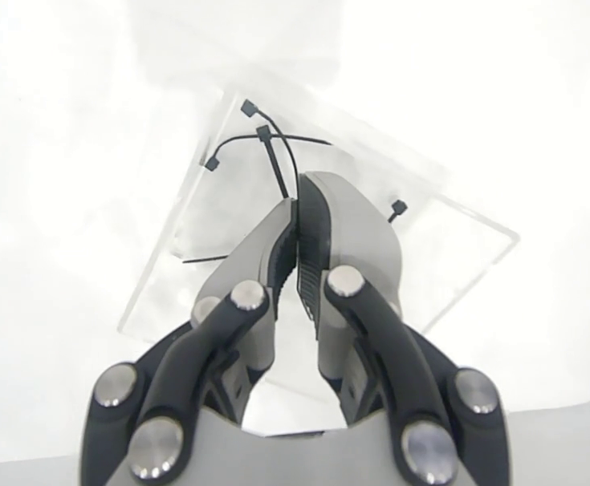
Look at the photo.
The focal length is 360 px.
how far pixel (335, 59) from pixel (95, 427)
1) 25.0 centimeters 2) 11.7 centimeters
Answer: 2
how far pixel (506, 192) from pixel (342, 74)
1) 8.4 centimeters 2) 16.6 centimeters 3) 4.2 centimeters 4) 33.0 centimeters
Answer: 1
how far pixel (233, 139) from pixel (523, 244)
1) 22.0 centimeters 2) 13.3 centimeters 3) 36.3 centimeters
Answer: 2
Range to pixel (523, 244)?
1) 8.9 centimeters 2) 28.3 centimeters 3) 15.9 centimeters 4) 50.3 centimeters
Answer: 3
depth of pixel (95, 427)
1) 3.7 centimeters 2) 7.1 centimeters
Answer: 2
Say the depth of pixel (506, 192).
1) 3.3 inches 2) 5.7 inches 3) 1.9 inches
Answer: 2
